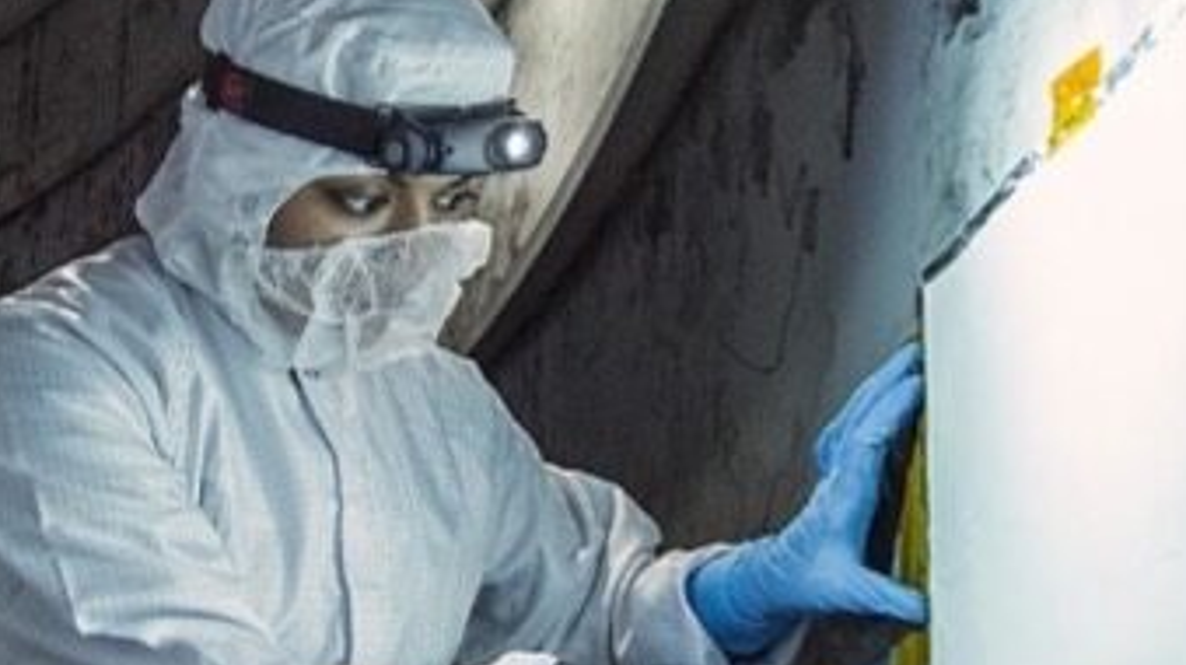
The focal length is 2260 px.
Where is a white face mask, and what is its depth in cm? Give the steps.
Position in the image: (369, 292)
Endpoints: (278, 320), (491, 250)
Size in the image = √((491 - 278)² + (320 - 250)²) = 224 px
Real size ≈ 15.1 cm
Depth = focal length × real size / size in the image = 2260 × 15.1 / 224 = 152.3 cm
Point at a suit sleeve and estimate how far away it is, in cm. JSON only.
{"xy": [187, 645], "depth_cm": 126.1}
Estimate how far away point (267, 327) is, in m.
1.520
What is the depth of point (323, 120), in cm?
145.7
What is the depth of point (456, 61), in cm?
148.5
